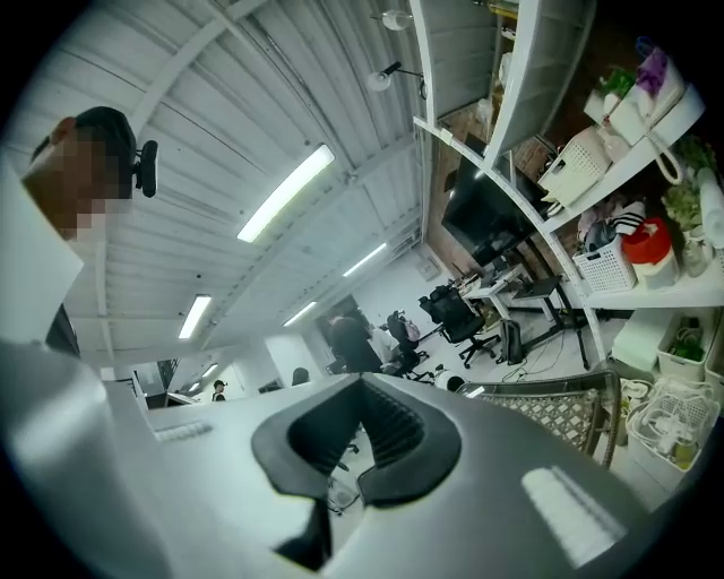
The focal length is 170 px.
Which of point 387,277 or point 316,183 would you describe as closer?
point 316,183

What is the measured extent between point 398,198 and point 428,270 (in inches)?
87.03

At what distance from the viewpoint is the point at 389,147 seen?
1.854m

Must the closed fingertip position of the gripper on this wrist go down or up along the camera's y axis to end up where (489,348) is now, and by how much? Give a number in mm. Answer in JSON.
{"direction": "down", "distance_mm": 686}

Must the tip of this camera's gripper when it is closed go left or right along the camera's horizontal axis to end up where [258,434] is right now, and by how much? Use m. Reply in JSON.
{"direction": "left", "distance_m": 0.033}

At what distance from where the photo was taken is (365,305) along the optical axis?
4813mm

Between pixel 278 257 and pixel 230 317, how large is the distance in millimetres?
2067

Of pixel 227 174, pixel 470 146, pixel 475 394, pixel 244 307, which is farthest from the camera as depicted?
pixel 244 307

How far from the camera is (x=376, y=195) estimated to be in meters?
2.653

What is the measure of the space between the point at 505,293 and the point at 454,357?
1366 millimetres

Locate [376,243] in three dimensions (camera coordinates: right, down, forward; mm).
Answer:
(327, -1060, 3896)

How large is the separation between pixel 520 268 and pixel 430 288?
2.962m

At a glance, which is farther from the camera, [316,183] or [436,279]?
[436,279]

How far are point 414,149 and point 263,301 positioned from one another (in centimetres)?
406.1

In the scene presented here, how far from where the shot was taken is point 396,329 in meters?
2.477

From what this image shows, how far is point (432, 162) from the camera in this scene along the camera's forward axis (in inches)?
77.77

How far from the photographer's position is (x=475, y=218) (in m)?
1.275

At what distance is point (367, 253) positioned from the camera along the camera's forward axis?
12.917 feet

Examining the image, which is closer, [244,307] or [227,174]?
[227,174]

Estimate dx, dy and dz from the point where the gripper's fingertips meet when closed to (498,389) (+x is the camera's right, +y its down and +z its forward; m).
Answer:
(0.511, 0.320, 0.370)

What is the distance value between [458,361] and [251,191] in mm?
3433

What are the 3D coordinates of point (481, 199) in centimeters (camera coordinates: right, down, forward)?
(91.0, -68.4, 105.9)

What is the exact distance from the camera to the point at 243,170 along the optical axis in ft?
4.022

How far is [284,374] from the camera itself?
3.664 metres

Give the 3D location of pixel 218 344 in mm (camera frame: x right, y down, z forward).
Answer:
(-3676, 1423, 3507)

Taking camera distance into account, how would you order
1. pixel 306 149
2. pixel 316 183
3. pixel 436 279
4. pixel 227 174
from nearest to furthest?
pixel 227 174
pixel 306 149
pixel 316 183
pixel 436 279

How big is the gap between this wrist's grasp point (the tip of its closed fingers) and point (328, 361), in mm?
4986
